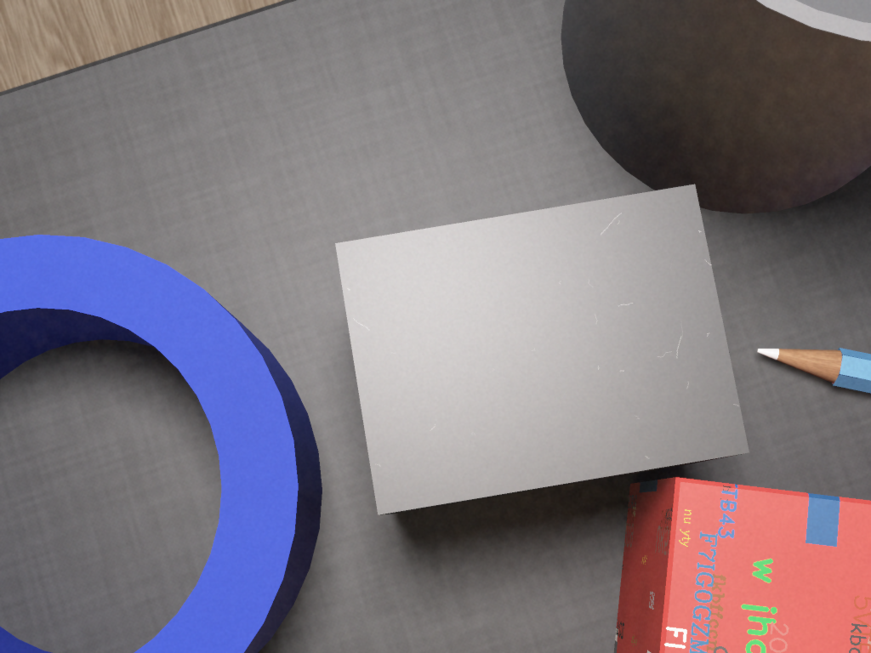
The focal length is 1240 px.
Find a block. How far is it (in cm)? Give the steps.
Position in the image: (539, 349)
Endpoints: (356, 379), (721, 319)
Size in pixels = √((721 - 356)² + (379 - 319)²) = 370 px
Physical size ≈ 7.1 cm
Depth = focal length · physical size / size in pixels = 1240 · 7.1 / 370 = 23.8 cm
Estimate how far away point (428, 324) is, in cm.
23.8
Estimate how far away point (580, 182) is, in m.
0.308
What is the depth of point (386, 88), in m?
0.312
